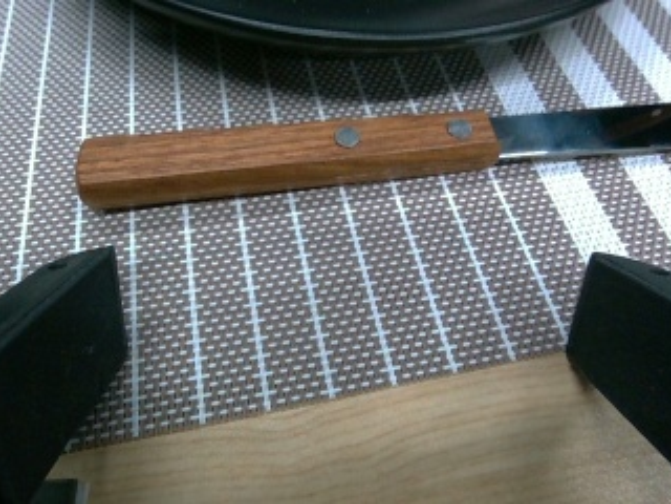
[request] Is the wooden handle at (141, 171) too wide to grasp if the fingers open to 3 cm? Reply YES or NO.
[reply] NO
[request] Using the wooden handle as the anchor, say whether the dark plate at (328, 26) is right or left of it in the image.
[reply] right
